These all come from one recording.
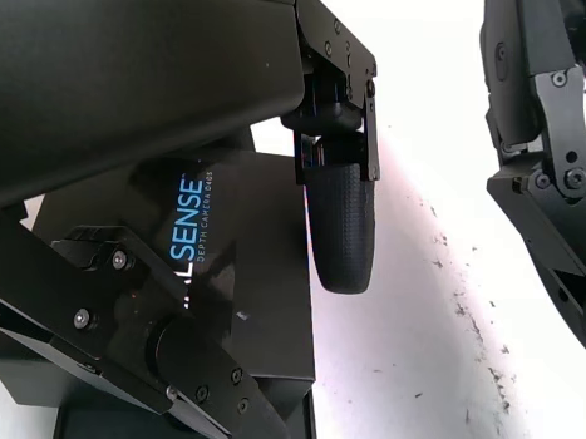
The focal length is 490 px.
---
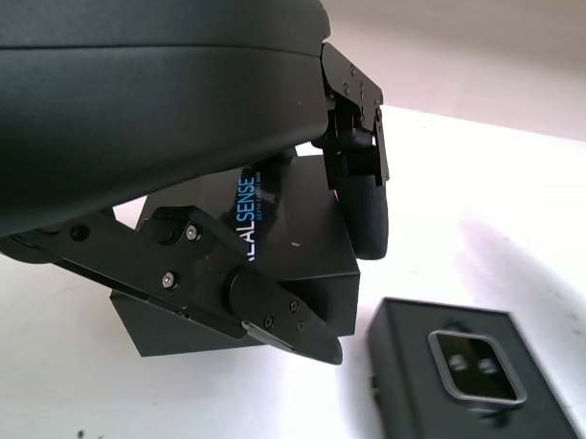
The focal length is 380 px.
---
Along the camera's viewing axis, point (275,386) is 214 mm out.
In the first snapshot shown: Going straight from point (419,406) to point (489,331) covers 63 mm.
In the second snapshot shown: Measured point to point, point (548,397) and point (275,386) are 144 mm apart.
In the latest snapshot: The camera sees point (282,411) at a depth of 204 mm.
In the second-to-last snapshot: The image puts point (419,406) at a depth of 232 mm.
